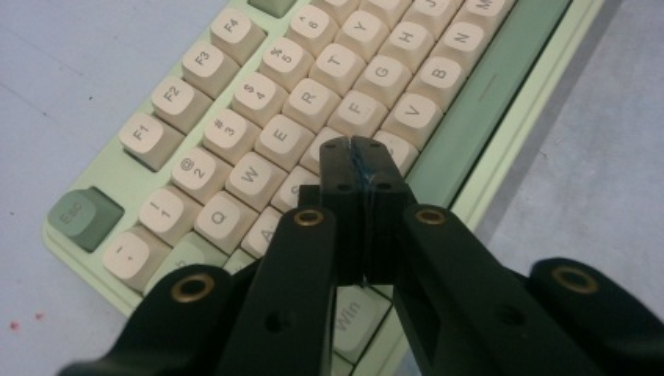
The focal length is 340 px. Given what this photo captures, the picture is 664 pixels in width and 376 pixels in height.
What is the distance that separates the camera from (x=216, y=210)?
0.122 m

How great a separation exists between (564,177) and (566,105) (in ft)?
0.112

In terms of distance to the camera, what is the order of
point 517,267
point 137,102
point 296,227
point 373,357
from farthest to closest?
point 137,102 → point 517,267 → point 373,357 → point 296,227

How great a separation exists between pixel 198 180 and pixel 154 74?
10.4 cm

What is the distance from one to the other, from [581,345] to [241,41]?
5.67 inches

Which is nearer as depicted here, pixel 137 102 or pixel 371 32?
pixel 371 32

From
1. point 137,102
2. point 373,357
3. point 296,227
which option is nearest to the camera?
point 296,227

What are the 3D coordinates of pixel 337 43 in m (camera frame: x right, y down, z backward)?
(0.002, -0.060, -0.140)

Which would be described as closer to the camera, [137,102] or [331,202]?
[331,202]

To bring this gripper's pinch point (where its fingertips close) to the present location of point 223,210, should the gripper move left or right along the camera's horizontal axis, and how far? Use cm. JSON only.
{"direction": "left", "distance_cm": 4.4}

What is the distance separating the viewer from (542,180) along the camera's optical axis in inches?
5.45

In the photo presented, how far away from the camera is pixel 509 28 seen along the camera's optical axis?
13.2 centimetres

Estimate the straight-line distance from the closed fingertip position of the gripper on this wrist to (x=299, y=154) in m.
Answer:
0.028

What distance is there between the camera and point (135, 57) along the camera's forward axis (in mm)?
197

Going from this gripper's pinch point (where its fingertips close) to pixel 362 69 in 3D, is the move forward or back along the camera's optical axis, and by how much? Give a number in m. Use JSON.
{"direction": "forward", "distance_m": 0.030}

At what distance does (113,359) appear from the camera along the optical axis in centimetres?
4.8

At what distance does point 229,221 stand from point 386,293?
5.9 centimetres

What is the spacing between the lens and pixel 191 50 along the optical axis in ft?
0.452

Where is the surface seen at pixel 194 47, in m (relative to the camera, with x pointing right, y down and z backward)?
(-0.056, -0.057, -0.138)

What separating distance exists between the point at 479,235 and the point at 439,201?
0.034 metres

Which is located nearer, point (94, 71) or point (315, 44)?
point (315, 44)

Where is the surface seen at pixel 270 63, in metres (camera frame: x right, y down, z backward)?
(-0.025, -0.050, -0.135)

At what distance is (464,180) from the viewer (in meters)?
0.125

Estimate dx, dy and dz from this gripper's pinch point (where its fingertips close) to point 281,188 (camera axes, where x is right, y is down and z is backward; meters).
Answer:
(-0.023, 0.005, -0.014)

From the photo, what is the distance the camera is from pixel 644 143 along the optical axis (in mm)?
137

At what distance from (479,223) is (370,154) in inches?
2.64

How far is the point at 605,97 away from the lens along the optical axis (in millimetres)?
146
